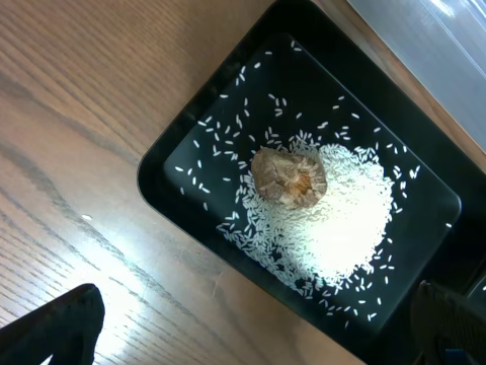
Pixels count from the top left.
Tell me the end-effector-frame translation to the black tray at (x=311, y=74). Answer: 0.046 metres right / 0.031 metres up / 0.224 metres forward
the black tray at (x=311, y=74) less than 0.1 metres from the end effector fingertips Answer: No
